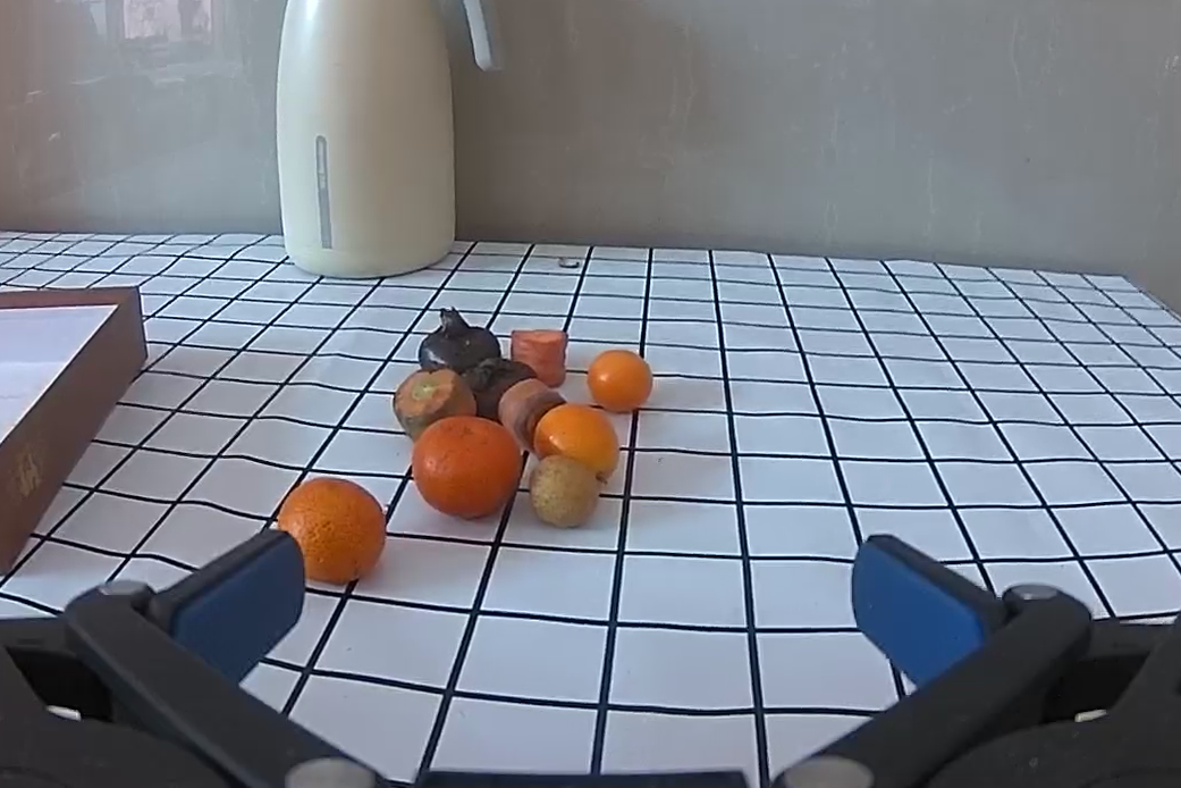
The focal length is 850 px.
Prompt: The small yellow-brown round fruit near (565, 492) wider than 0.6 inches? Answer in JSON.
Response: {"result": true}

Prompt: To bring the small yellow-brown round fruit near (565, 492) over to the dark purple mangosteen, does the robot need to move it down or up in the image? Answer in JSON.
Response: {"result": "up"}

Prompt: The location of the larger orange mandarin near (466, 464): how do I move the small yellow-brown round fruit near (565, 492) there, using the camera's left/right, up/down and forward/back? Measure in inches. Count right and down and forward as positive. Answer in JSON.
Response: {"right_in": -1.5, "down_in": -0.4, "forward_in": 0.1}

